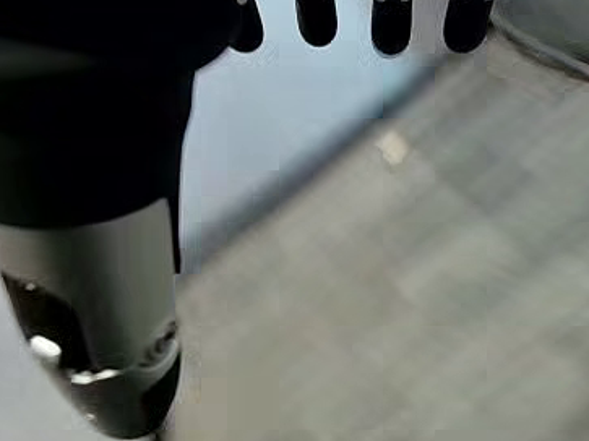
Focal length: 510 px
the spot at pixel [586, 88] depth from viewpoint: 34 in
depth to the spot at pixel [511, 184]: 33 in
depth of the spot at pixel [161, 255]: 3 in
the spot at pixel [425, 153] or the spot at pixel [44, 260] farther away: the spot at pixel [425, 153]
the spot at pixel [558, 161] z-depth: 32 in
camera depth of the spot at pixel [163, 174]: 3 in
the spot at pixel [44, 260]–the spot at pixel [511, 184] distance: 34 in
